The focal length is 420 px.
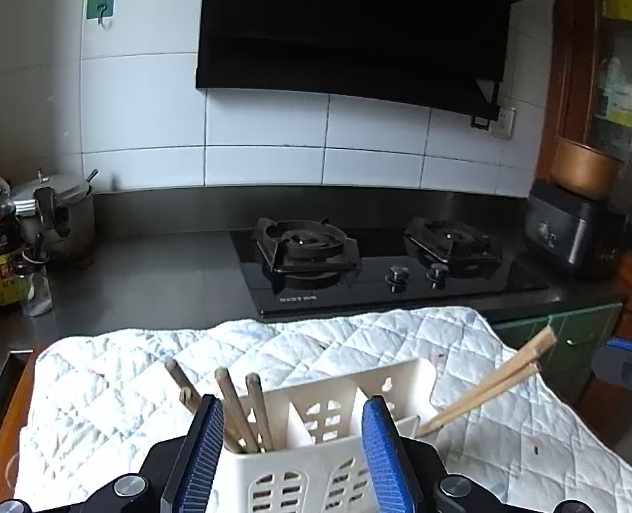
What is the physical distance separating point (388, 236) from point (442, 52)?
1.830ft

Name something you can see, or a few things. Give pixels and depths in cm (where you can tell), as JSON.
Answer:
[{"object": "quilted cloth", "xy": [559, 473], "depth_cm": 38.6}, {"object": "pot", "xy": [56, 217]}, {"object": "white slotted utensil caddy", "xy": [323, 460], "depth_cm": 26.3}, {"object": "gas hob", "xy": [377, 271], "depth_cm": 94.5}]

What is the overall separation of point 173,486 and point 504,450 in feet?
1.555

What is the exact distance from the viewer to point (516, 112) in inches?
50.07

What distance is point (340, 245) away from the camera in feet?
3.036

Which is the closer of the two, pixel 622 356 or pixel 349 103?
pixel 622 356

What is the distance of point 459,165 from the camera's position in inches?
50.66

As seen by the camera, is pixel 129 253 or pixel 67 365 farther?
pixel 129 253

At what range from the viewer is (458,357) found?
1.974 ft

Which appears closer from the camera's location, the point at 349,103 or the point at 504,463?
the point at 504,463

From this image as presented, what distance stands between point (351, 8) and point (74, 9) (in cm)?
68.7

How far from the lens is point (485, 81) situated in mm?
1144

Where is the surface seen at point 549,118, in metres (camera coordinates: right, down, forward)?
(0.853, -0.523, 1.297)

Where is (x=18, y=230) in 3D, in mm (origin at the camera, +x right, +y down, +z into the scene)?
(-550, -63, 632)

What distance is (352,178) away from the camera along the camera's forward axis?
3.913 feet

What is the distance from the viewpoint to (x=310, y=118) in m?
1.087

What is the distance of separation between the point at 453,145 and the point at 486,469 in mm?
1068

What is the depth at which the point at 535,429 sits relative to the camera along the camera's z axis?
45.9 cm
